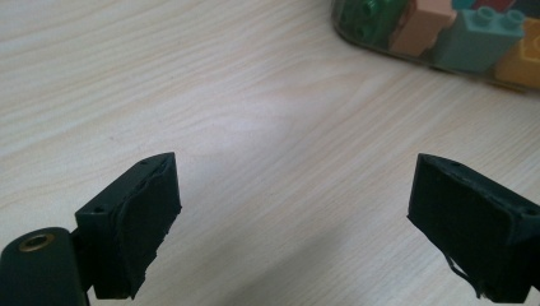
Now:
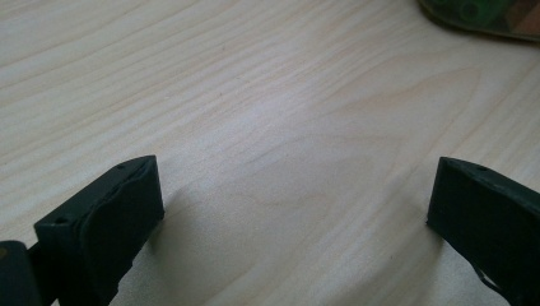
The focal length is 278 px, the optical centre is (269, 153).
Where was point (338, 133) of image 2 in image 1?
[252, 112]
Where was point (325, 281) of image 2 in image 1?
[224, 206]
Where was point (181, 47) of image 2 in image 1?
[146, 39]
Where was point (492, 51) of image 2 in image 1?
[377, 63]
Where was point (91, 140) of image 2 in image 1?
[70, 103]
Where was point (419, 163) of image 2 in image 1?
[304, 137]
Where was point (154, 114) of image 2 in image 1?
[120, 88]
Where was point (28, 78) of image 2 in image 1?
[22, 52]
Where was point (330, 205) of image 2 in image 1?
[237, 160]
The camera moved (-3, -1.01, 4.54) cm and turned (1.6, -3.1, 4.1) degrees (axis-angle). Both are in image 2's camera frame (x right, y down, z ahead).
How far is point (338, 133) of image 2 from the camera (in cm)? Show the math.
In image 1: (252, 112)
Lens distortion: small
Without the rotation = (252, 112) rotated by (-1.6, 3.1, -4.1) degrees = (264, 121)
Shift in x = 264 − 338 = -74 px
Pixels from centre = 264 − 269 = -5 px
Depth = (focal length × move right − pixels from centre × move ahead) / shift = (278 × (-3) − (-5) × 4.54) / (-74) = (-834 − (-22.7)) / (-74) = -811.3 / (-74) = 11.0 cm
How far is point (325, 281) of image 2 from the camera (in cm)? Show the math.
In image 1: (224, 206)
Lens distortion: small
Without the rotation = (224, 206) rotated by (-1.6, 3.1, -4.1) degrees = (243, 216)
Shift in x = 243 − 325 = -82 px
Pixels from centre = 243 − 269 = -26 px
Depth = (focal length × move right − pixels from centre × move ahead) / shift = (278 × (-3) − (-26) × 4.54) / (-82) = (-834 − (-118.04)) / (-82) = -715.96 / (-82) = 8.7 cm
